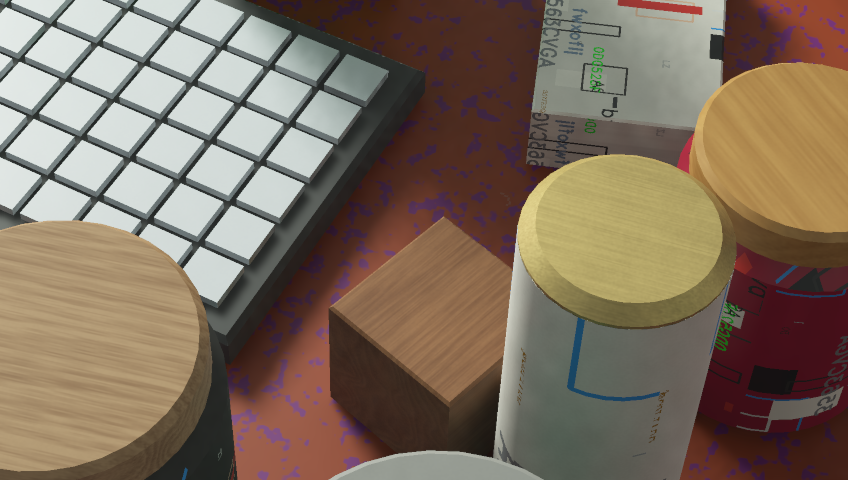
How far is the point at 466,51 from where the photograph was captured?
675 millimetres

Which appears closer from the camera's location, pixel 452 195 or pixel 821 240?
pixel 821 240

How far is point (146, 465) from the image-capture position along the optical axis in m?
0.405

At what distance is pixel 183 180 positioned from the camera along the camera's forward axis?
616mm

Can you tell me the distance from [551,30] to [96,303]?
10.45 inches

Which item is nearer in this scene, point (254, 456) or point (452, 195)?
point (254, 456)

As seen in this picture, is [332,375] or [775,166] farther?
[332,375]

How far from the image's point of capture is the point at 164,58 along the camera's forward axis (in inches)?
25.41

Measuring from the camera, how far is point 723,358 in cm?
55.1

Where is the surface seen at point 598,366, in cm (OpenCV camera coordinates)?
(4.2, 3.0, 45.7)

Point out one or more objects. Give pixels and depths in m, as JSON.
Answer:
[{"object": "can", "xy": [611, 320], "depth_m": 0.443}]

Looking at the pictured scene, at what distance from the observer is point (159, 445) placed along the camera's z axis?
403mm

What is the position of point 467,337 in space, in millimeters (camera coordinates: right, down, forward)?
(12, 28, 540)

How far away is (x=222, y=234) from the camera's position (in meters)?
0.599

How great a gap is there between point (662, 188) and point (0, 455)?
171 mm

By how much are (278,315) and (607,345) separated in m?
0.176

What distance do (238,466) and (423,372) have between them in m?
0.072

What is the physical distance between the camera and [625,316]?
442 millimetres
